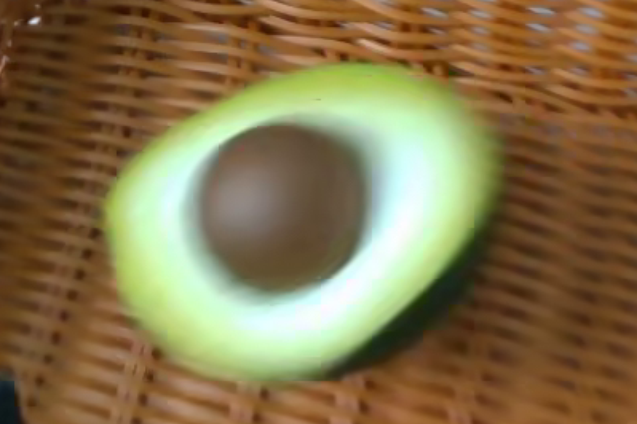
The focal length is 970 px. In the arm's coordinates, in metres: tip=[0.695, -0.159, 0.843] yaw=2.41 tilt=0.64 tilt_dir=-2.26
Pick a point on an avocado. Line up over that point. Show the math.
Avocado: at (383, 166)
Going straight down, the gripper lands at: (385, 395)
Error right in the image ≈ -0.001 m
Error up in the image ≈ 0.052 m
Image right, in the arm's axes = (cos(yaw), sin(yaw)) = (cos(2.41), sin(2.41)) = (-0.744, 0.668)
Image up, in the arm's axes = (-sin(yaw), cos(yaw)) = (-0.668, -0.744)
Move = error right · image right + error up · image up = -0.001 · (-0.744, 0.668) + 0.052 · (-0.668, -0.744) = (-0.034, -0.039) m
Target = tip + move = (0.695, -0.159) + (-0.034, -0.039) = (0.661, -0.198) m
Length of the move = √((-0.034)² + (-0.039)²) = 0.052 m
Lined up before moving (within 0.02 m)? 0.052 ≥ 0.02, so no
